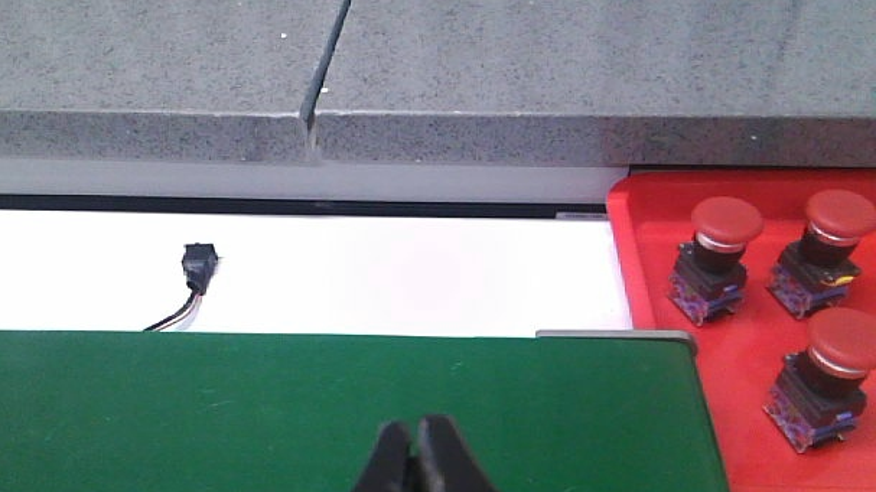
<question>Which appears later when sweeping across the photo from left to right, the red button at pixel (726, 220) or the connector?
A. the red button B. the connector</question>
<answer>A. the red button</answer>
<question>If the image were flipped vertically, which would be further left, the red button at pixel (726, 220) or the connector?
A. the connector B. the red button</question>
<answer>A. the connector</answer>
